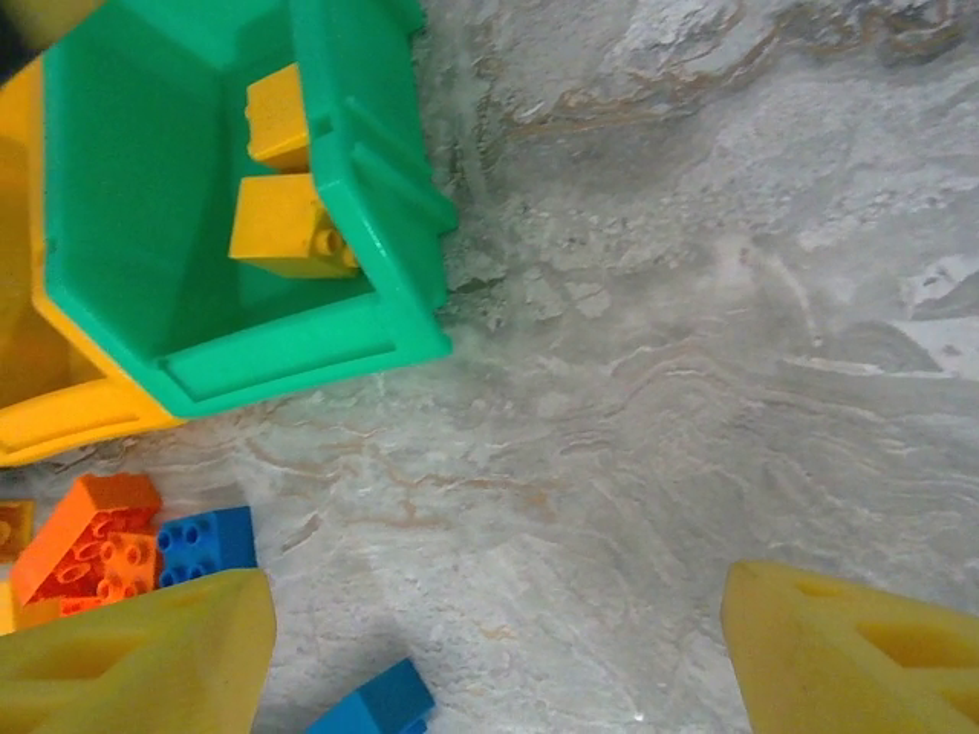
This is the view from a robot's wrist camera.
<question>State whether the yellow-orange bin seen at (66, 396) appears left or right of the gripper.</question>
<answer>left</answer>
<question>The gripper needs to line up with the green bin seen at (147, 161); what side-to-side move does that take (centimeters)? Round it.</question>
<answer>left by 14</answer>
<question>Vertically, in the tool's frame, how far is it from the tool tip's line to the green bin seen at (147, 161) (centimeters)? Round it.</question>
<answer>up by 5</answer>
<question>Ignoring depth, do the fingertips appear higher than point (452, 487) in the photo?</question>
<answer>no</answer>
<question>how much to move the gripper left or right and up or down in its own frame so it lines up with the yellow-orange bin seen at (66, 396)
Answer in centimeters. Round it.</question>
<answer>left by 17, then down by 4</answer>
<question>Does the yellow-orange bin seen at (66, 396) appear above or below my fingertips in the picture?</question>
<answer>above</answer>
